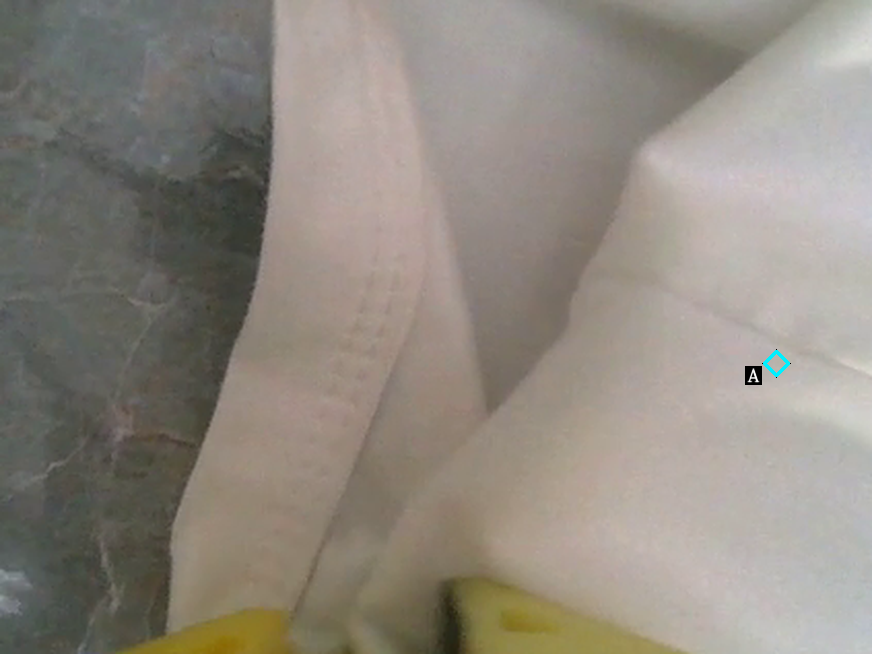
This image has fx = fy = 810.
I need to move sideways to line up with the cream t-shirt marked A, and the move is 1.9 in to the right.
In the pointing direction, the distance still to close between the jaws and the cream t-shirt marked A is 0.6 in.
